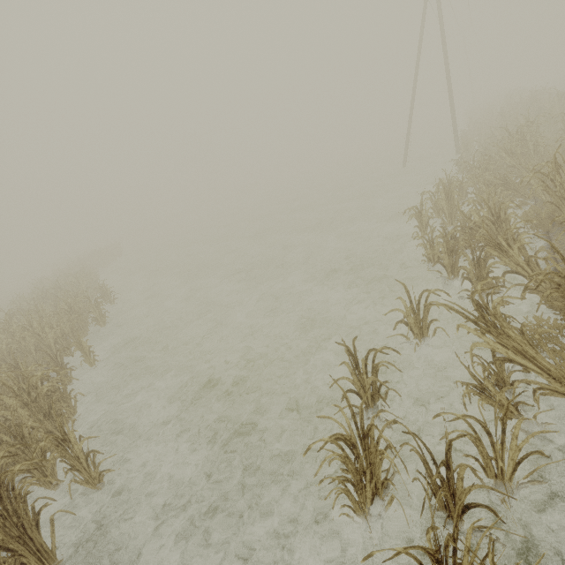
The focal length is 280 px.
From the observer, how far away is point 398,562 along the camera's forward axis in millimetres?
2953

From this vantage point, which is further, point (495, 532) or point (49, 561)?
point (49, 561)

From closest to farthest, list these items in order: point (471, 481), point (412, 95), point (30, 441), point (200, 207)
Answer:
point (471, 481) → point (30, 441) → point (412, 95) → point (200, 207)

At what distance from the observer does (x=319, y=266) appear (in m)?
11.3

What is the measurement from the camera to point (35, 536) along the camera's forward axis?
11.5 feet

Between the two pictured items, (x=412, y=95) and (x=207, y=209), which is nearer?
(x=412, y=95)

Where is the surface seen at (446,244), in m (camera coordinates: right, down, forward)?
(3.57, -0.84, 6.16)

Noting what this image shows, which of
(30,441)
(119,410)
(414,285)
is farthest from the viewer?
(414,285)

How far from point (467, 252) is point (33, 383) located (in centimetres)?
1039

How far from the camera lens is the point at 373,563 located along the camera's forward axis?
3.00 m

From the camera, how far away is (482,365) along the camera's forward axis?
3.80 m

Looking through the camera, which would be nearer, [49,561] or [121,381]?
[49,561]

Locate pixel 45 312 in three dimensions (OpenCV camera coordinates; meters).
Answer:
(-9.43, 1.21, 11.23)

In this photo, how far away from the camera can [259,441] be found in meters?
4.82

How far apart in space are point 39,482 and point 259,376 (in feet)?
13.8

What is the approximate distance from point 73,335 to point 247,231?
49.1ft

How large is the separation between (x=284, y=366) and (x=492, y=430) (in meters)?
3.86

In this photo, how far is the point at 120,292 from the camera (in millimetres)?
17938

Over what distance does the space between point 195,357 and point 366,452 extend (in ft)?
20.2

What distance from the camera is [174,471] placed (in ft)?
15.5
